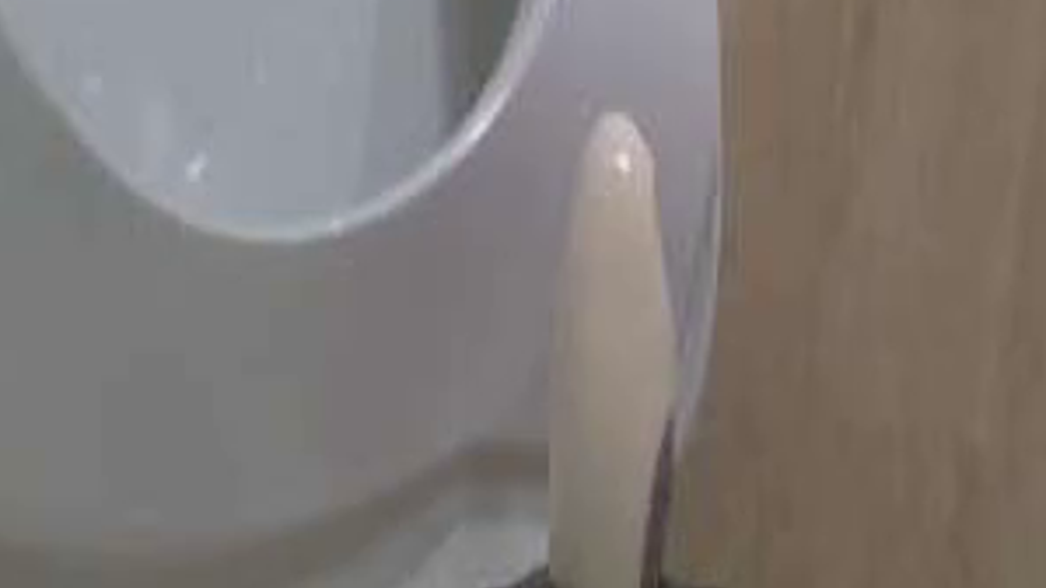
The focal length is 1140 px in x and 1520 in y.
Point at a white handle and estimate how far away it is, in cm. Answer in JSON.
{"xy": [606, 428], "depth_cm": 19.7}
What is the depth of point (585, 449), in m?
0.20
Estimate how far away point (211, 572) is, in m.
0.32
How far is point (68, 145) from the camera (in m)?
0.25
